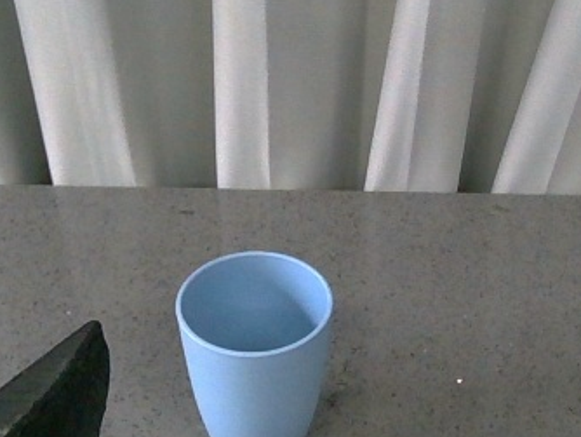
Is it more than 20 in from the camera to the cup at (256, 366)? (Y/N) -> N
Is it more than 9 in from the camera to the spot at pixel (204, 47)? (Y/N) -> Y
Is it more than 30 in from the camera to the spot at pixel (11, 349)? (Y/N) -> N
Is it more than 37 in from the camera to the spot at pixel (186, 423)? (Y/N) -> N
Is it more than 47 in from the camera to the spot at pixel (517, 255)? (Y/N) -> N
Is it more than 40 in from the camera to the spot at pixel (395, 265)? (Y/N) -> N
